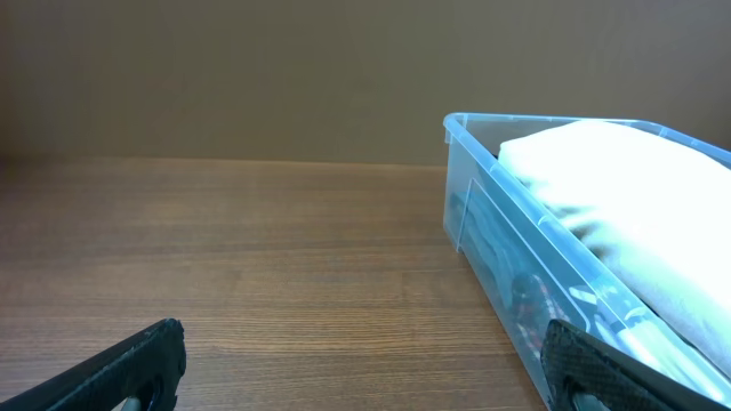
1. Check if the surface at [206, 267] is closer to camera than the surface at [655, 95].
yes
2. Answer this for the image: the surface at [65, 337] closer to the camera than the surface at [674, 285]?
no
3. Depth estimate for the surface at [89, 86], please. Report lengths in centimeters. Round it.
About 54 centimeters.
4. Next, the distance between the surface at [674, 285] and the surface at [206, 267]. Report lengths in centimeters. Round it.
Around 38 centimeters, point to point.
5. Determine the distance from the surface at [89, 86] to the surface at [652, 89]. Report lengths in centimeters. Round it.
I'd say 87 centimeters.
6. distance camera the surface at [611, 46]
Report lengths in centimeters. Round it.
55 centimeters, roughly.
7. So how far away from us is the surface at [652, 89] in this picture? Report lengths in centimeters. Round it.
The camera is 59 centimeters from the surface at [652, 89].
